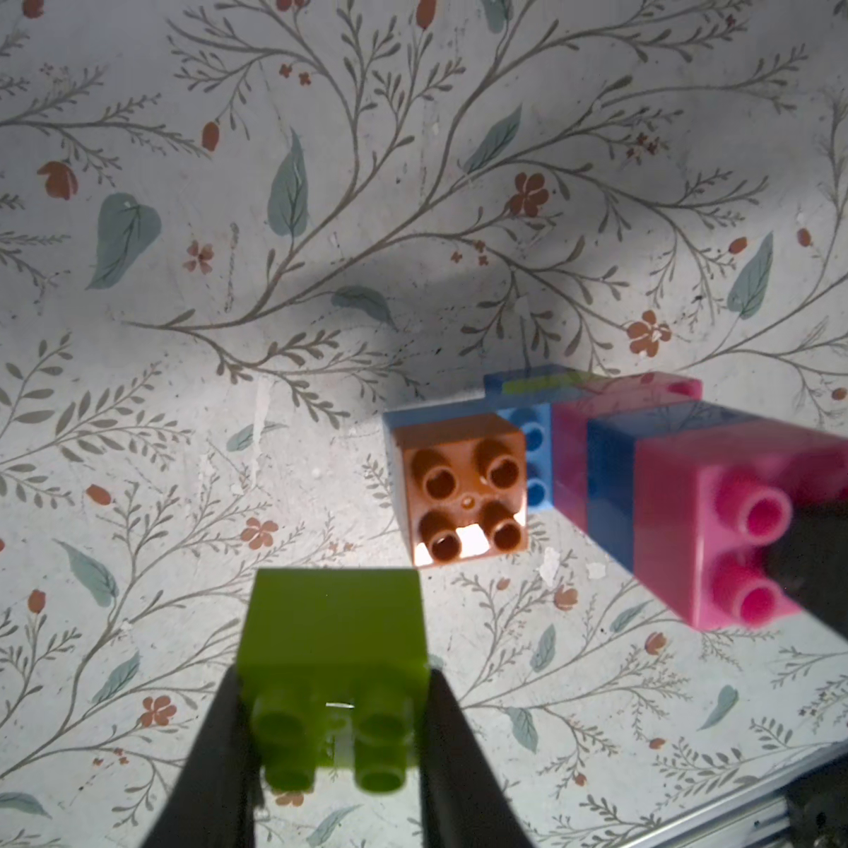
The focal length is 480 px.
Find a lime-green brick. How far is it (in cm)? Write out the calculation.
Position in the image: (334, 673)
Edges: (241, 680), (428, 680)
Size in pixels = 428 - 241 = 187 px
Physical size: about 3.0 cm
Depth = focal length * physical size / size in pixels = 480 * 3.0 / 187 = 7.7 cm
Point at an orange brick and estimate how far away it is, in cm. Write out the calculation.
Position in the image: (461, 457)
Edges: (404, 497), (525, 480)
Size in pixels = sqrt((525 - 404)^2 + (497 - 480)^2) = 122 px
Physical size: about 3.0 cm
Depth = focal length * physical size / size in pixels = 480 * 3.0 / 122 = 11.8 cm
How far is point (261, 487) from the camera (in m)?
0.191
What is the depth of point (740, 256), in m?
0.199
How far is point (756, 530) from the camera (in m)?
0.083
